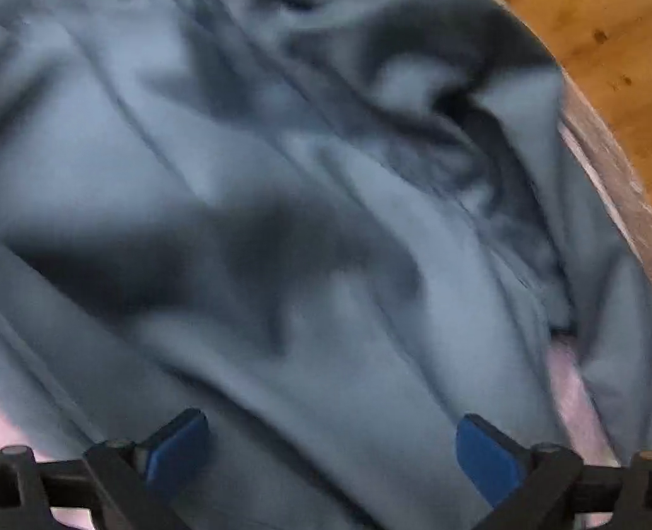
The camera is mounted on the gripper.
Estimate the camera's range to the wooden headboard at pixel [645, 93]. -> It's 16.3 inches away.
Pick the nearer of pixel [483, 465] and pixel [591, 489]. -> pixel [591, 489]
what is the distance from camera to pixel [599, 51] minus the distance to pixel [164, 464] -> Roughly 12.7 inches.
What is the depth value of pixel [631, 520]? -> Depth: 2.3 inches.
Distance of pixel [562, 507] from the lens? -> That's 2.9 inches.
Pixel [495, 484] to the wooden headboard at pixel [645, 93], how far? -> Best guess: 19.7 inches.
